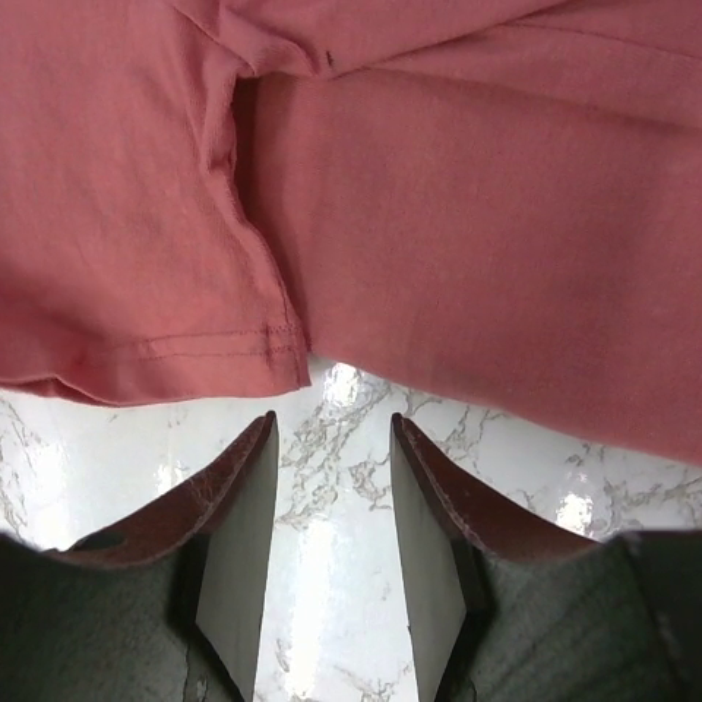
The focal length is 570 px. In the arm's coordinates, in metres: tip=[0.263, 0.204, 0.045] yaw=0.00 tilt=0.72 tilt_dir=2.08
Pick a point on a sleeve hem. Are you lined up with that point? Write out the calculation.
Sleeve hem: at (167, 351)
Where the gripper would land if lowered straight down: (374, 393)
Error right in the image ≈ -0.077 m
Error up in the image ≈ 0.007 m
Image right, in the arm's axes = (cos(yaw), sin(yaw)) = (cos(0.00), sin(0.00)) = (1.000, 0.000)
Image up, in the arm's axes = (-sin(yaw), cos(yaw)) = (0.000, 1.000)
Move = error right · image right + error up · image up = -0.077 · (1.000, 0.000) + 0.007 · (0.000, 1.000) = (-0.077, 0.007) m
Target = tip + move = (0.263, 0.204) + (-0.077, 0.007) = (0.186, 0.211) m
Length of the move = √((-0.077)² + 0.007²) = 0.077 m
Lined up (within 0.02 m)? 0.077 ≥ 0.02, so no
